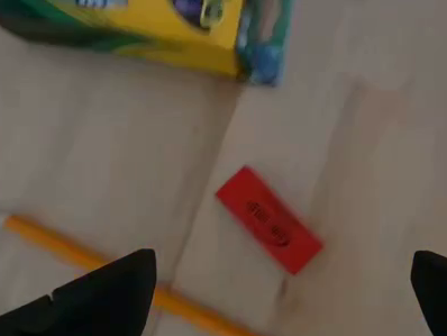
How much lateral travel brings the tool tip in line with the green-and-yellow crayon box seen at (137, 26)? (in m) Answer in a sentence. Measured sideways from the fingers, the position of the green-and-yellow crayon box seen at (137, 26) is 0.055 m left.
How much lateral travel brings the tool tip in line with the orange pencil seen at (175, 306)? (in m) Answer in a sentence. Measured sideways from the fingers, the position of the orange pencil seen at (175, 306) is 0.045 m left.
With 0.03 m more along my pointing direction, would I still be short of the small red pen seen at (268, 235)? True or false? true
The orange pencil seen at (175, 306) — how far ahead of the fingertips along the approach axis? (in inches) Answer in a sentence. The approach-axis offset between the TCP and the orange pencil seen at (175, 306) is 1.3 in.
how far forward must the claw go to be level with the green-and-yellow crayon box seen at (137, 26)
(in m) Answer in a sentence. Looking down the gripper's axis, the fingertips are behind the green-and-yellow crayon box seen at (137, 26) by 0.055 m.
